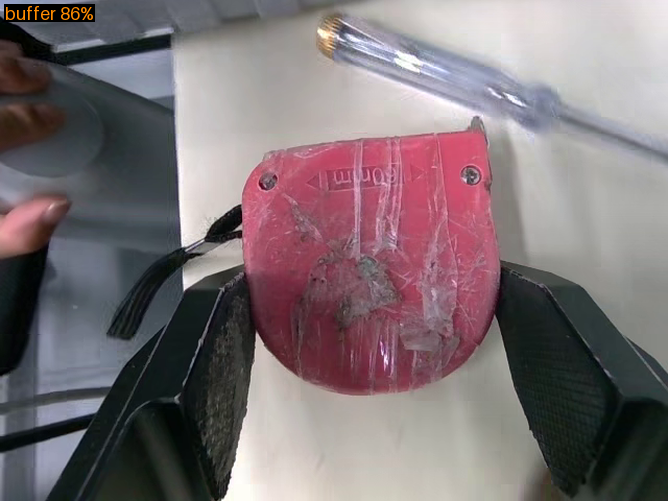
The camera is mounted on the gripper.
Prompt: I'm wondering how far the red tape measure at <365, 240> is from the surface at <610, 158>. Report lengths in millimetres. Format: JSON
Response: {"estimate_mm": 74}

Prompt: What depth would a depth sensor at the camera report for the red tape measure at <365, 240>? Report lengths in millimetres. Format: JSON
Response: {"estimate_mm": 90}

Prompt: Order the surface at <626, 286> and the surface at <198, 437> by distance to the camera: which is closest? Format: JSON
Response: {"estimate": "surface at <198, 437>"}

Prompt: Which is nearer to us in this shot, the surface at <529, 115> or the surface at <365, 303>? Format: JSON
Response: {"estimate": "surface at <365, 303>"}

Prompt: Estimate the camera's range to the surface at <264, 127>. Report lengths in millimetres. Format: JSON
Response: {"estimate_mm": 123}

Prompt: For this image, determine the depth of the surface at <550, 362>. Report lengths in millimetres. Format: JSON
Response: {"estimate_mm": 71}

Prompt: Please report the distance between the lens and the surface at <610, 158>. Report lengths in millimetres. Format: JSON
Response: {"estimate_mm": 109}

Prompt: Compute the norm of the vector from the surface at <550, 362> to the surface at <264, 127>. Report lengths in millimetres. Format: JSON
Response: {"estimate_mm": 97}

